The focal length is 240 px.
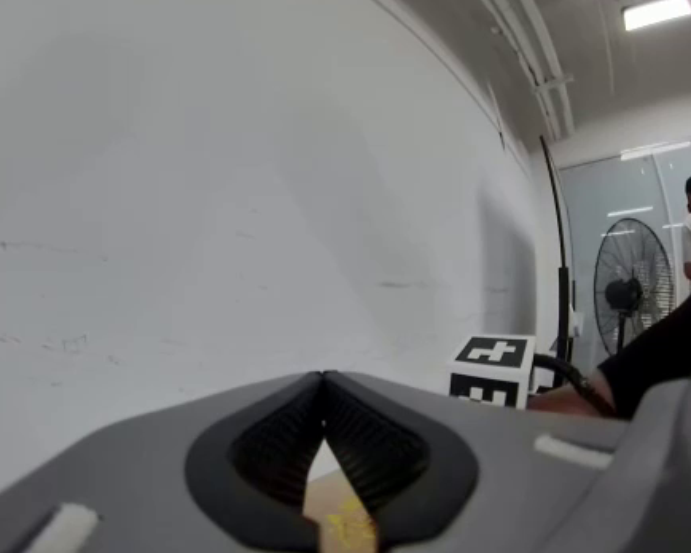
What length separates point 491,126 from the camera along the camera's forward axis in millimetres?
1267

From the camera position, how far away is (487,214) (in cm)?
100.2

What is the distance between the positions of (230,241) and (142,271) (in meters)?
0.127

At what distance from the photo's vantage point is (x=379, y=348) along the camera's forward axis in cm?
51.5

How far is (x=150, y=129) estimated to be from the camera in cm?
23.6

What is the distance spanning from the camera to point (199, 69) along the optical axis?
270mm

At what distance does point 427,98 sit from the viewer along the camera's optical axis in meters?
0.734

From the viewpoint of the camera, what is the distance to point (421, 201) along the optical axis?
63.5 centimetres

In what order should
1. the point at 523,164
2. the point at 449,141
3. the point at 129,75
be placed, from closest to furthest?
the point at 129,75 → the point at 449,141 → the point at 523,164

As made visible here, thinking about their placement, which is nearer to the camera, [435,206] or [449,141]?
[435,206]

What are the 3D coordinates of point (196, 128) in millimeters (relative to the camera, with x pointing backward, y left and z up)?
(-278, 219, 222)

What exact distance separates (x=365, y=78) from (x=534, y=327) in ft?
6.979

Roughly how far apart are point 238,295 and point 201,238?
3.85 inches

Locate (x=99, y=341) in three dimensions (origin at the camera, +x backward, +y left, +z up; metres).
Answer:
(-0.205, 0.300, -0.089)

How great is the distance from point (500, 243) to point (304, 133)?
1.110m

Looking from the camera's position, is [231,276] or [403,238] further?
[403,238]

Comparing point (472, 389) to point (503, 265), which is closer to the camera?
point (472, 389)

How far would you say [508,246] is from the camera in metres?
1.206

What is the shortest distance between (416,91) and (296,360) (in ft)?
2.932

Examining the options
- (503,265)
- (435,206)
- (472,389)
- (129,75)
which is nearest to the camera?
(472,389)

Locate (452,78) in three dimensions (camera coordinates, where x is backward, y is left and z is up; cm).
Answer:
(-95.8, -57.8, 98.2)

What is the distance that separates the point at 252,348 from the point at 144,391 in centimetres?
16.4

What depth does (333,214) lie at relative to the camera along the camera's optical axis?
1.445 feet
